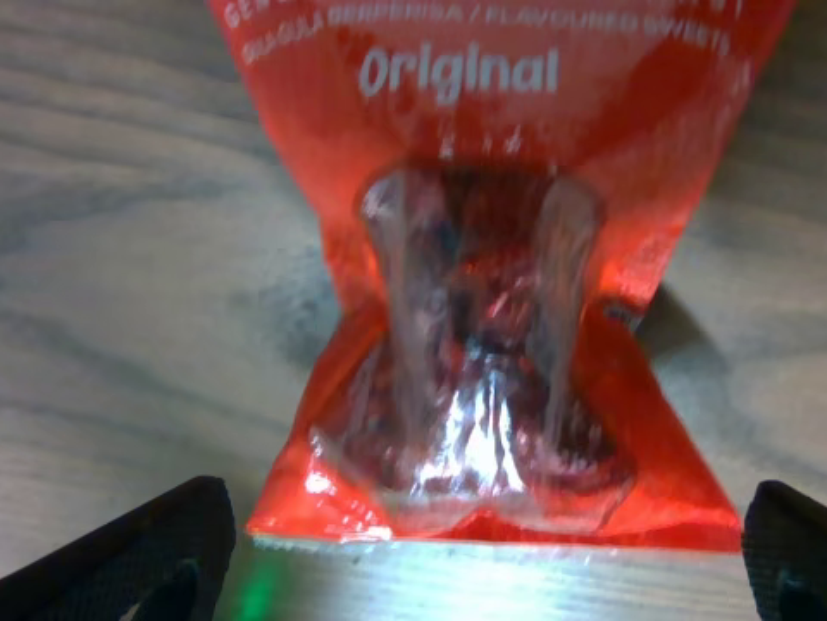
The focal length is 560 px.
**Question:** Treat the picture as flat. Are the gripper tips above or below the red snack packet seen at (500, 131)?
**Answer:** The gripper tips appear below the red snack packet seen at (500, 131) in the picture.

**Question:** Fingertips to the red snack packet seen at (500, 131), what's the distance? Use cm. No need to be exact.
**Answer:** Looks like 6 centimeters.

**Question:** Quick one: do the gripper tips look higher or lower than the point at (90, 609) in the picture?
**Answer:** The gripper tips are higher in the picture.

